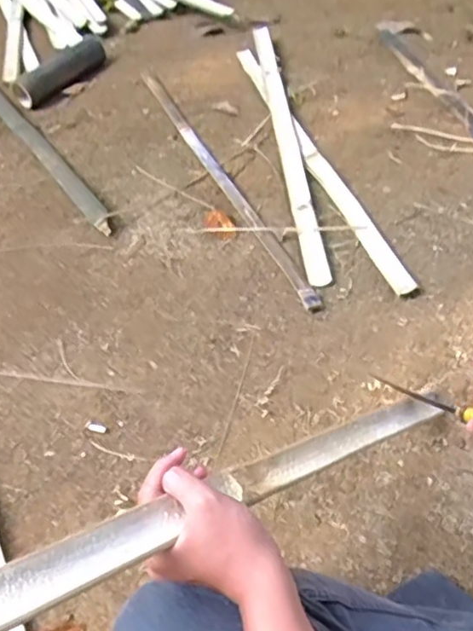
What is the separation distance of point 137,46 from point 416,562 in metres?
1.536

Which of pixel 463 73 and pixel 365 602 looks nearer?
pixel 365 602

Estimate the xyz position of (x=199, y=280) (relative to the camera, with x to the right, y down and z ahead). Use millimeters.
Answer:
(-61, -58, 1053)

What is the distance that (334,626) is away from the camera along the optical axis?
1.557ft

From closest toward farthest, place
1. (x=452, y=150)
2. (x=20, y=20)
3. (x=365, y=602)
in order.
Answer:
(x=365, y=602)
(x=452, y=150)
(x=20, y=20)

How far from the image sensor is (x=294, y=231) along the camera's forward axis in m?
1.078

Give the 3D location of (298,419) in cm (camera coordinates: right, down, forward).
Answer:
(8.6, 14.4, 85.1)

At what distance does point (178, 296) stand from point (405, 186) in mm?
462

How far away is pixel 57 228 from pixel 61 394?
0.379m

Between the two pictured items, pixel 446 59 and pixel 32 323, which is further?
pixel 446 59

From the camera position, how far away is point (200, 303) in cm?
101.7

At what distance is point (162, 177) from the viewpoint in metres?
1.259

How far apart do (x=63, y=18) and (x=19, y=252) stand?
107.5cm

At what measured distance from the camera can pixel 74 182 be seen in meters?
1.264

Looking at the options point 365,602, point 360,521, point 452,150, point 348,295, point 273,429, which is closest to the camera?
point 365,602

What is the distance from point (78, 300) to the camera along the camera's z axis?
3.452 feet

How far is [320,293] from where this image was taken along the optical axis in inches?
38.61

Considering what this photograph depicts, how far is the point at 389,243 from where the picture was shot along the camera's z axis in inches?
40.94

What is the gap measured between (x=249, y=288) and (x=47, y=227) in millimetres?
427

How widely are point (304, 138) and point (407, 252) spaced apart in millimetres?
396

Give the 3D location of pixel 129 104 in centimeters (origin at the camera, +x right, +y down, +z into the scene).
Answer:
(-24.6, -48.9, 148.0)

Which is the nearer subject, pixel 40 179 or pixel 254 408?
pixel 254 408

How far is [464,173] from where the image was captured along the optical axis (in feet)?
3.788
